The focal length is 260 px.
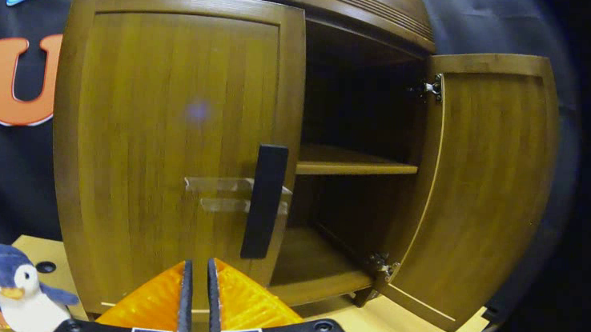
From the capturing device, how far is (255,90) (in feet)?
0.848

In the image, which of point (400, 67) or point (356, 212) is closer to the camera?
point (400, 67)

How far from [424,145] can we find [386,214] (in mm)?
176

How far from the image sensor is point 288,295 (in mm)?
414

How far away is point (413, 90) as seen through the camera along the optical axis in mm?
407

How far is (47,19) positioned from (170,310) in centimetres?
80.5

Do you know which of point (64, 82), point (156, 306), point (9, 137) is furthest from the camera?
point (9, 137)

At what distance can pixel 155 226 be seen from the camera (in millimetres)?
249

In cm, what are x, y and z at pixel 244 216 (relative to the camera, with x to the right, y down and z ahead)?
(-5.6, 6.7, 28.8)

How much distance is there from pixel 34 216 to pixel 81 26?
657mm

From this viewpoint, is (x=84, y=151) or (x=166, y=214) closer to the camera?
(x=84, y=151)

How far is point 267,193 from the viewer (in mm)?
260

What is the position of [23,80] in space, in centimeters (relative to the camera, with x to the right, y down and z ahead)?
(-65.5, -25.1, 32.9)

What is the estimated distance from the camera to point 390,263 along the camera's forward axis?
46.1cm

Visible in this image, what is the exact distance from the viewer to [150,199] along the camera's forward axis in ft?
0.780

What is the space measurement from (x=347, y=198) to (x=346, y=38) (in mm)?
409

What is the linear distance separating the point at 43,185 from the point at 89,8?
1.915 ft

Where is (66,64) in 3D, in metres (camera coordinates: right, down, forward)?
(-0.213, -0.116, 0.155)

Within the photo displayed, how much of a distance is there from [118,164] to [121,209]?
0.195 ft

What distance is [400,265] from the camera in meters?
0.434

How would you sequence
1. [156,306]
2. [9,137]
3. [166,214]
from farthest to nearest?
[9,137]
[166,214]
[156,306]

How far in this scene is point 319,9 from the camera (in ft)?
0.874

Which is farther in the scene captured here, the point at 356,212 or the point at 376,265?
the point at 356,212
